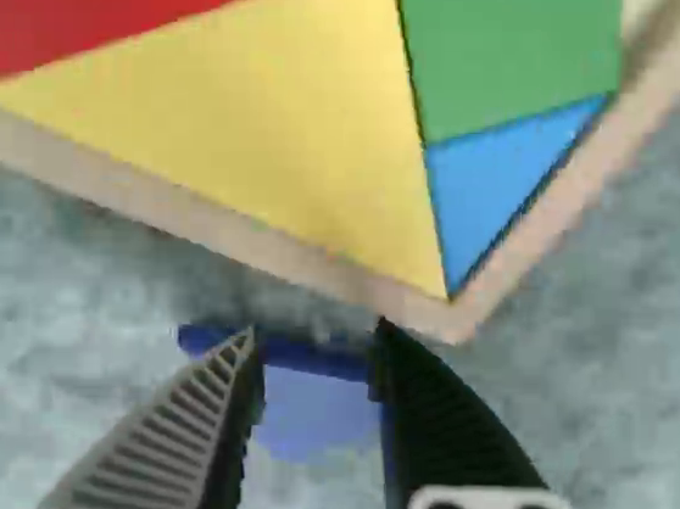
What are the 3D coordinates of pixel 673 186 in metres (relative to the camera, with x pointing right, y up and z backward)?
(0.073, 0.015, -0.123)

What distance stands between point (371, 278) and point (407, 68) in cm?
4.3

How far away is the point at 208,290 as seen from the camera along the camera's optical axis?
12.1 cm

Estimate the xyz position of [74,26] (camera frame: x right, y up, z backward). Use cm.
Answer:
(-4.1, 3.5, -8.5)

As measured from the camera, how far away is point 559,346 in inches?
5.64

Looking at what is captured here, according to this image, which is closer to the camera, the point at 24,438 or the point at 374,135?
the point at 374,135

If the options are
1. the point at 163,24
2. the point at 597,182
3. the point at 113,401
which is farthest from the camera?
the point at 113,401

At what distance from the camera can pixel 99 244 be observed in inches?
4.42

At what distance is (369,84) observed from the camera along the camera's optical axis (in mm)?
97

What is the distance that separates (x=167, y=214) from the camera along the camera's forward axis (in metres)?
0.10

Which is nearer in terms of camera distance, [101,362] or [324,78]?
[324,78]

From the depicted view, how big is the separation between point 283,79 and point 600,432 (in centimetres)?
13.5

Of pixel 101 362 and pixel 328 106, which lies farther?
pixel 101 362

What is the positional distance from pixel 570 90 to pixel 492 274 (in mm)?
42

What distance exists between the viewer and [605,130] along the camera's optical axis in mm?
106

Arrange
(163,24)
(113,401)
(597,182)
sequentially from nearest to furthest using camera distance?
(163,24) → (597,182) → (113,401)

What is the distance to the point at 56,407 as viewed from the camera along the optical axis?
0.13 meters

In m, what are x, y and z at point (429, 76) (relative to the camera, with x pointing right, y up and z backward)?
(0.015, 0.030, -0.093)

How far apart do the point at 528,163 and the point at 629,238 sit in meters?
0.04

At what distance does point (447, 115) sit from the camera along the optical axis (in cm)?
9.7

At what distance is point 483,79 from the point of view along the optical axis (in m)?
0.10

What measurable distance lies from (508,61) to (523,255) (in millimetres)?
43

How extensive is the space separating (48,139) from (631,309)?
13.5 cm
